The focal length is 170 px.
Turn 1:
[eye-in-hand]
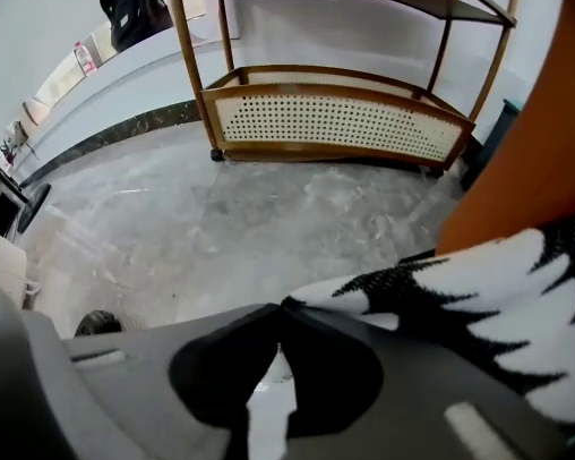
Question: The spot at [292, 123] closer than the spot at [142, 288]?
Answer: no

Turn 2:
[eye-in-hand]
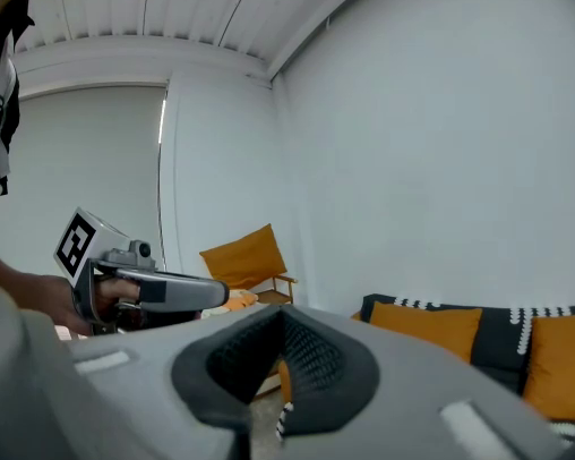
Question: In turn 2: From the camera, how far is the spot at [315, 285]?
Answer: 57.2 inches

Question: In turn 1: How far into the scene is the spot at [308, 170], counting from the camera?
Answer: 15.8 inches

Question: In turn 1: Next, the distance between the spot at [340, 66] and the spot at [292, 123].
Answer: 13.4 inches

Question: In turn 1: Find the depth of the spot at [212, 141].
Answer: 14.7 inches

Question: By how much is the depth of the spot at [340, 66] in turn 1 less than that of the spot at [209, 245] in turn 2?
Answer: 30.2 inches

